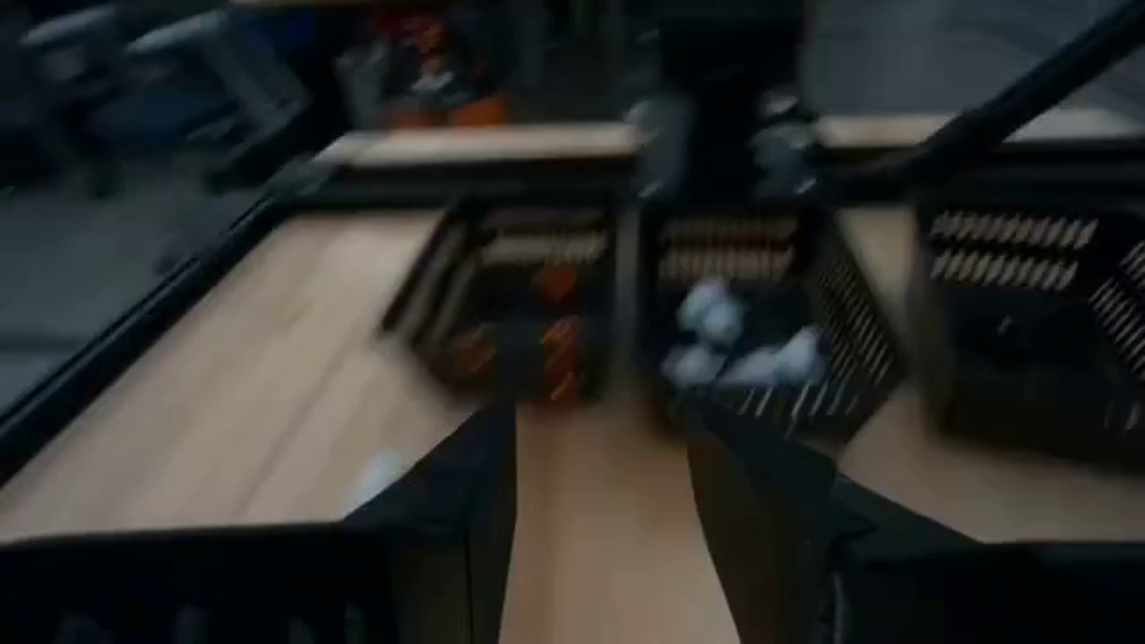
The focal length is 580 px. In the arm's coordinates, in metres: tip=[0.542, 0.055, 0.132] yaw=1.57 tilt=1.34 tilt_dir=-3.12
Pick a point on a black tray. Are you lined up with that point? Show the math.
Black tray: pixel (1027, 319)
Spot straight below the gripper: below the image
Offset right in the image ~ 0.221 m
Offset up in the image ~ 0.176 m
Image right, in the arm's axes = (cos(yaw), sin(yaw)) = (cos(1.57), sin(1.57)) = (0.001, 1.000)
Image up, in the arm's axes = (-sin(yaw), cos(yaw)) = (-1.000, 0.001)
Move = offset right * image right + offset up * image up = 0.221 * (0.001, 1.000) + 0.176 * (-1.000, 0.001) = (-0.176, 0.221) m
Goal = tip + move = (0.542, 0.055) + (-0.176, 0.221) = (0.366, 0.276) m
Length of the move = sqrt((-0.176)**2 + 0.221**2) = 0.283 m
Lined up (within 0.02 m)? 0.283 >= 0.02, so no
